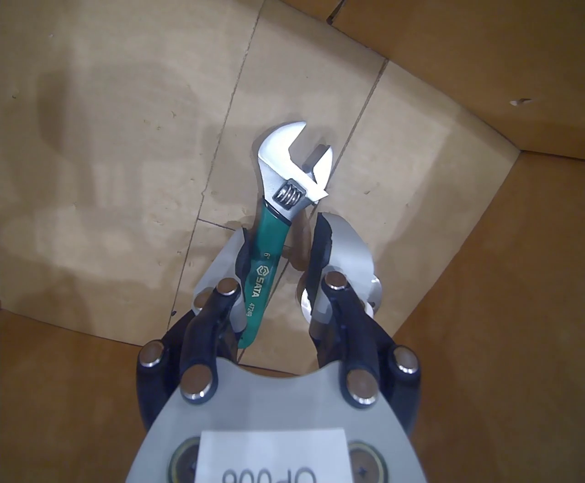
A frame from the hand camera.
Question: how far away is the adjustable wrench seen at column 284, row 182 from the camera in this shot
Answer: approximately 108 millimetres

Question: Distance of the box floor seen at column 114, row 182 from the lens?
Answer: approximately 109 millimetres

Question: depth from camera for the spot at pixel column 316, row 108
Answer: approximately 104 millimetres

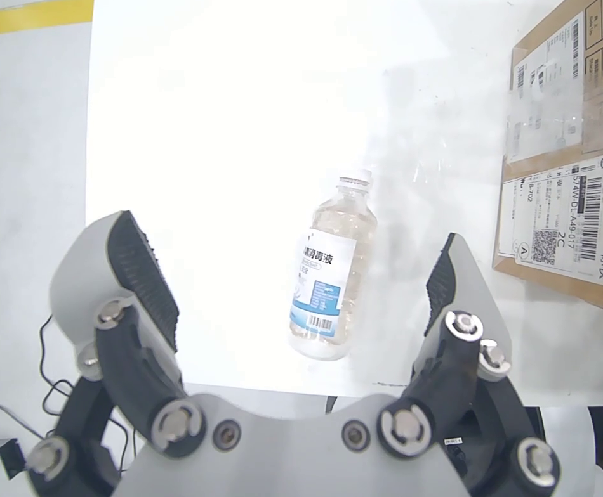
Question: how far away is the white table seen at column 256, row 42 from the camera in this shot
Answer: approximately 320 millimetres

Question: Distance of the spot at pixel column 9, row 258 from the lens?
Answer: approximately 1008 millimetres

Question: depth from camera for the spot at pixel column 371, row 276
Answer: approximately 339 millimetres

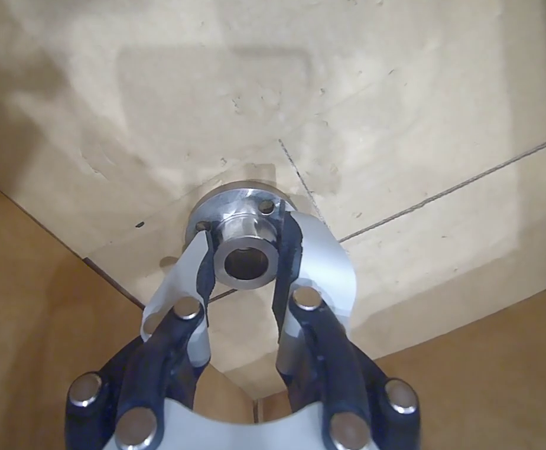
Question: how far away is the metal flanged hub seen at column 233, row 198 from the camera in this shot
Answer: approximately 121 millimetres

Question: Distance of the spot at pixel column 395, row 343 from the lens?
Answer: approximately 193 millimetres

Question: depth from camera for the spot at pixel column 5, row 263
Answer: approximately 98 millimetres

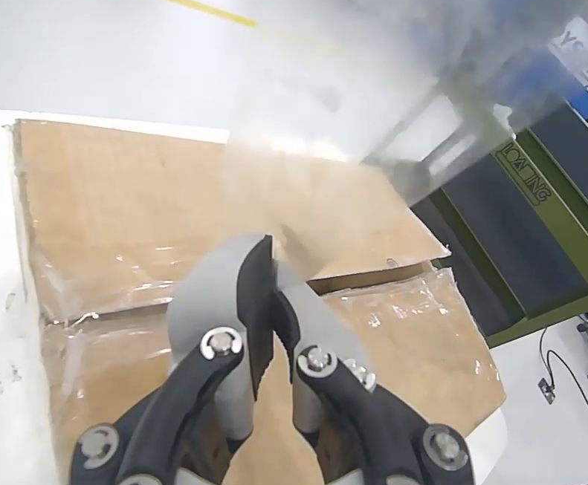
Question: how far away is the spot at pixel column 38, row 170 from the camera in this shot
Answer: approximately 170 millimetres

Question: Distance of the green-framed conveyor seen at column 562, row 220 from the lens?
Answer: approximately 786 millimetres

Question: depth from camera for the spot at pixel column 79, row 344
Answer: approximately 136 millimetres

